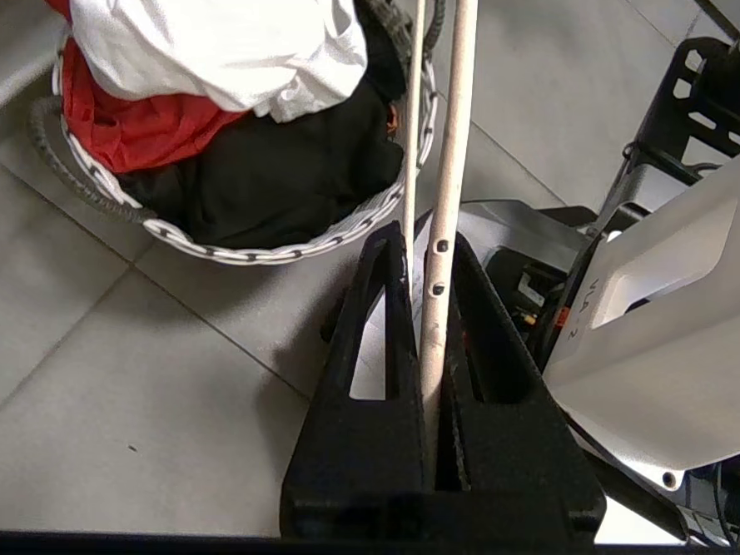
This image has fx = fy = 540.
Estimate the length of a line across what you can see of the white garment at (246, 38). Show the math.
Physical size ≈ 25.0 cm
Edge pixels: (75, 38), (364, 38)
Size in pixels = 364 - 75 = 289 px
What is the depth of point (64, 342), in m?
0.71
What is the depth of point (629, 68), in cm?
123.7
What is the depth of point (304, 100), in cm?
51.5
